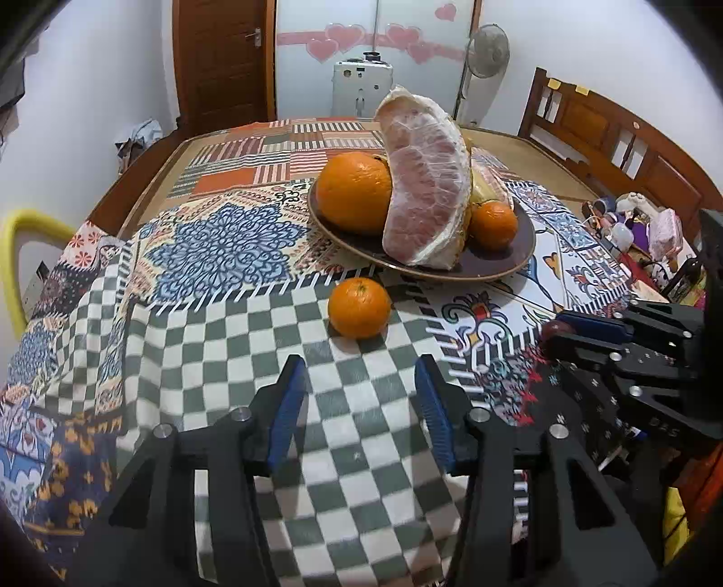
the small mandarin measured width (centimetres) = 3
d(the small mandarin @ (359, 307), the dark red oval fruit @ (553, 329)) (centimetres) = 12
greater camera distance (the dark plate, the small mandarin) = dark plate
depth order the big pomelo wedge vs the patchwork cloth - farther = patchwork cloth
